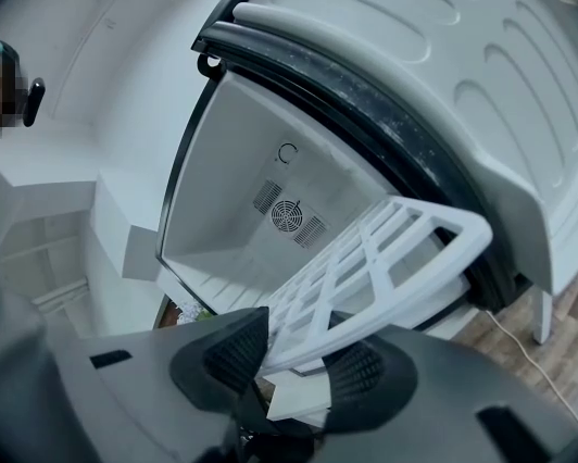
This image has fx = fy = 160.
* **pixel column 241, row 103 z-depth:** 19.1 centimetres
* **pixel column 312, row 195 z-depth:** 37.4 centimetres
* **pixel column 294, row 83 z-depth:** 9.8 centimetres
